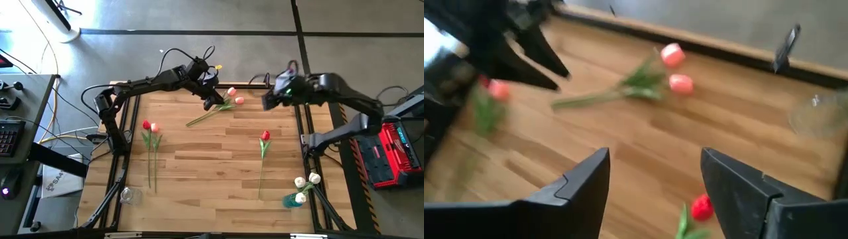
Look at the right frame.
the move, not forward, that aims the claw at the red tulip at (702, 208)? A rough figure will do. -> 93 mm right, 209 mm down.
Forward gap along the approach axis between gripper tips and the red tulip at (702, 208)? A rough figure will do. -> 187 mm.
